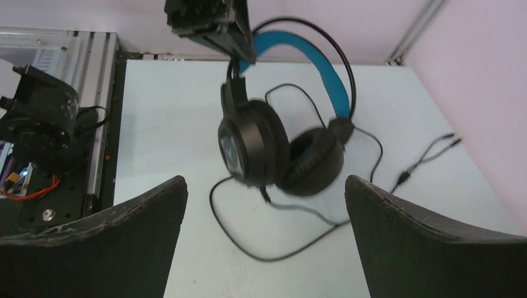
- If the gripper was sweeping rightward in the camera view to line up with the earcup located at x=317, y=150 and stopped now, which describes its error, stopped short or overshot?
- stopped short
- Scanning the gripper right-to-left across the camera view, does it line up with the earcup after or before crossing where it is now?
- before
